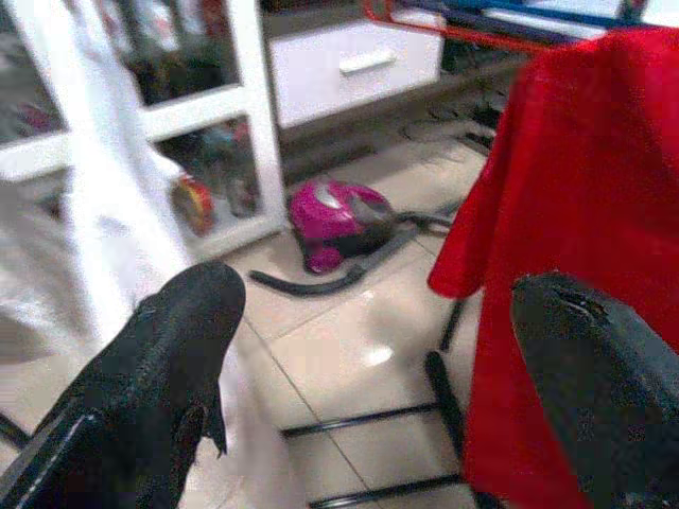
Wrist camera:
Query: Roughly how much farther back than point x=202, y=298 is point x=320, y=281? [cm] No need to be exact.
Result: 97
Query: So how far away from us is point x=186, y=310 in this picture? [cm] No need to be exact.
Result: 7
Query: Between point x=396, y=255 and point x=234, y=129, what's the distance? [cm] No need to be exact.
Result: 49
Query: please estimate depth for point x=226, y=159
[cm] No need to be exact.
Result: 101
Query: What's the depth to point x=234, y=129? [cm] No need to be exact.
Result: 96
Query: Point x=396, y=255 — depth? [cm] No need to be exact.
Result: 110
